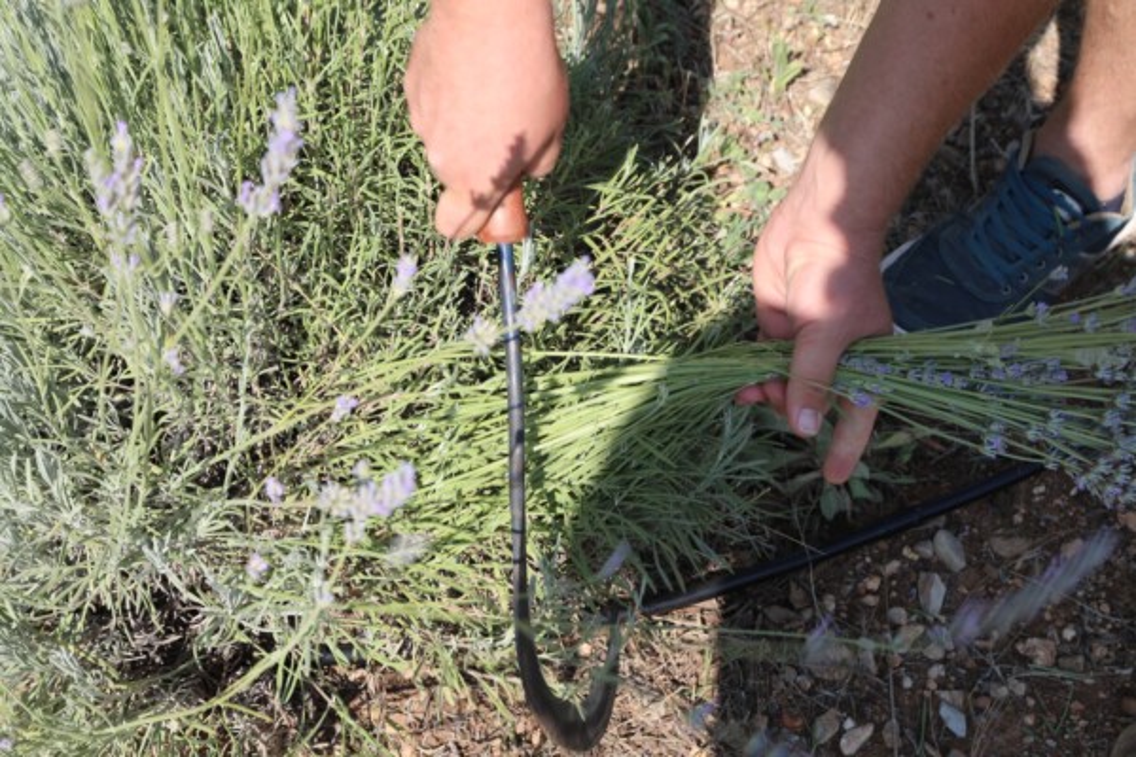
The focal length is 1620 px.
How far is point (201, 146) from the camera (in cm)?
93.3
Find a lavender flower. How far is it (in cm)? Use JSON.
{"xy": [275, 159], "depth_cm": 72.1}
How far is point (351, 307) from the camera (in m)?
0.986
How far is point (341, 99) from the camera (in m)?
1.021
